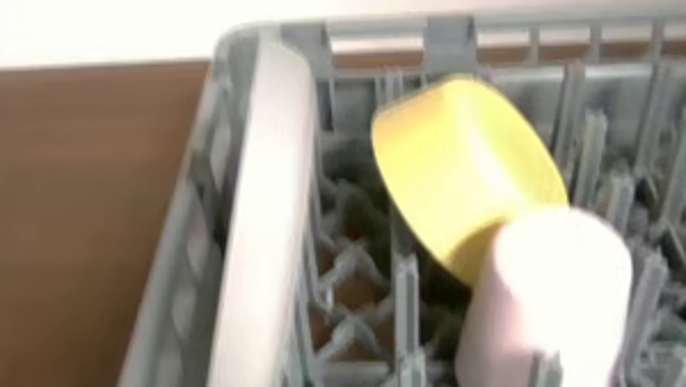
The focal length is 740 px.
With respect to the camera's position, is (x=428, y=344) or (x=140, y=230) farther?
(x=140, y=230)

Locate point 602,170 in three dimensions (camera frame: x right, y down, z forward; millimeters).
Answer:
(172, -15, 499)

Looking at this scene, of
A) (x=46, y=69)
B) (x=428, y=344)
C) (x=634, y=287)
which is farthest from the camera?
(x=46, y=69)

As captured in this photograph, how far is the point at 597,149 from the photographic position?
440 millimetres

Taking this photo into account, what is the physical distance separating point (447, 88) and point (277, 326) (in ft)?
0.63

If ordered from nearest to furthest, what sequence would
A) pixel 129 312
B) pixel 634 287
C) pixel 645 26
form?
pixel 634 287 < pixel 129 312 < pixel 645 26

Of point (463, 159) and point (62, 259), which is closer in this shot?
point (463, 159)

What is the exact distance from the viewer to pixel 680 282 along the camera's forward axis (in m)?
0.42

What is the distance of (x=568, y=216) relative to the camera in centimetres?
32.6

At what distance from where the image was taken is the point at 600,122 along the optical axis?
44.2cm

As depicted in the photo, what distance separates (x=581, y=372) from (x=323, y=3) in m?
0.42

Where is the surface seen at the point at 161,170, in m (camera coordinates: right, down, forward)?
(-0.136, -0.017, 0.549)

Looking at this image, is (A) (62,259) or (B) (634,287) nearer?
(B) (634,287)

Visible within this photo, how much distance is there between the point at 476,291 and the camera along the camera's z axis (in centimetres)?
33.5

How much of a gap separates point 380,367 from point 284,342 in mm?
159

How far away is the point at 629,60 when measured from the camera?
1.666 feet

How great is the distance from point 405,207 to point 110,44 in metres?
0.41

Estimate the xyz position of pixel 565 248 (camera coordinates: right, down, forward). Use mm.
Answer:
(92, 23, 312)

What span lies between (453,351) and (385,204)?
4.73 inches

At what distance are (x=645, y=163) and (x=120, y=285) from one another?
0.35m

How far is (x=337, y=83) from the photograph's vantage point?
52.2cm

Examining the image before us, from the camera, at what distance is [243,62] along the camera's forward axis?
1.603ft

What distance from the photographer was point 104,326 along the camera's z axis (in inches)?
17.20
